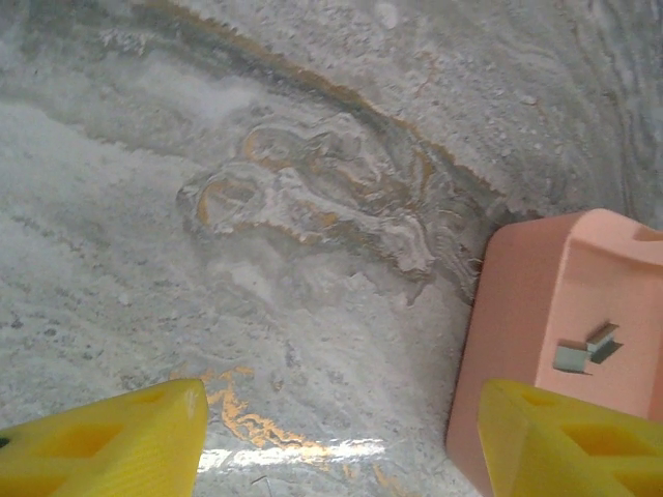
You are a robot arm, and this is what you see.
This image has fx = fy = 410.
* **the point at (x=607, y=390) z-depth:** 9.3 inches
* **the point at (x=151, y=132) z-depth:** 4.9 inches
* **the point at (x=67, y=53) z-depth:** 4.5 inches
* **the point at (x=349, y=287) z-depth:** 6.3 inches
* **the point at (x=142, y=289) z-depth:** 5.0 inches
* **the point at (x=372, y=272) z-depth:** 6.4 inches
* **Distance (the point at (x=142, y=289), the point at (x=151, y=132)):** 1.9 inches
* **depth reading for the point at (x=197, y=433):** 3.5 inches
